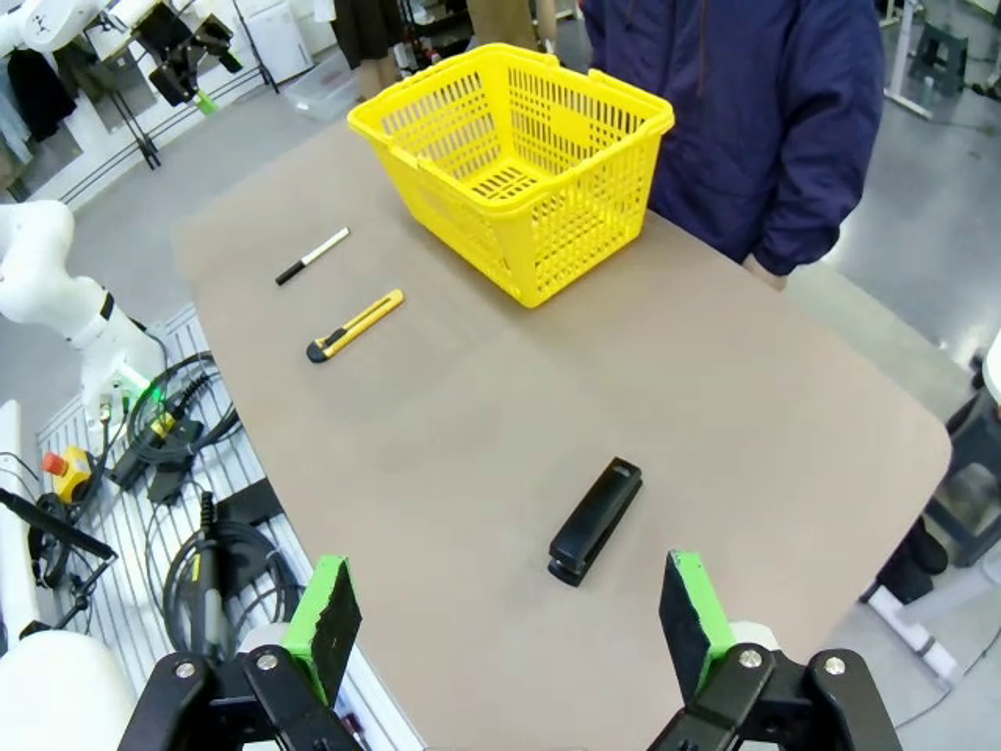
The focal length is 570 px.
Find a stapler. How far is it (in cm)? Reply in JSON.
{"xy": [596, 521], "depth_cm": 46.7}
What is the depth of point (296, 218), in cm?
88.4
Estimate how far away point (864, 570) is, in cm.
42.9
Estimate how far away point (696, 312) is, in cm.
62.1
